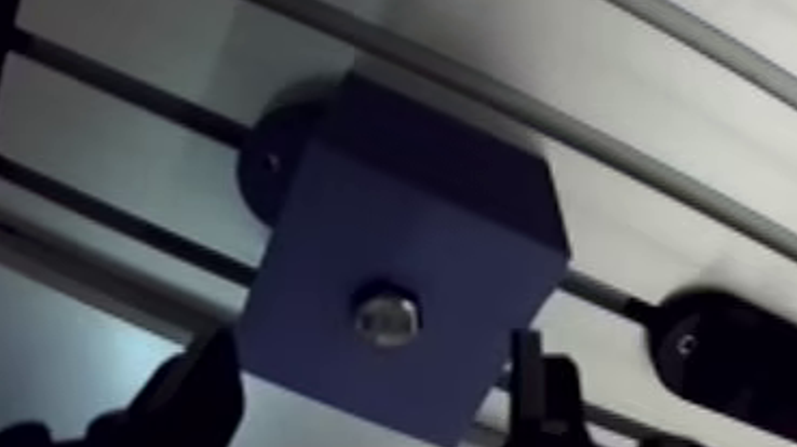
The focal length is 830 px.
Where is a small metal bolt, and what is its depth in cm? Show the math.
Position in the image: (387, 312)
Endpoints: (355, 317), (420, 317)
Size in the image = 420 - 355 = 65 px
True size: about 1.8 cm
Depth = focal length * true size / size in the image = 830 * 1.8 / 65 = 23.0 cm
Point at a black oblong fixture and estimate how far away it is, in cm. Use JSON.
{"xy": [746, 363], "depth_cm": 31.1}
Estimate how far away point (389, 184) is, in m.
0.207
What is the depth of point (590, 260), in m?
0.299
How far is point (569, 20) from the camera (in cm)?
25.8
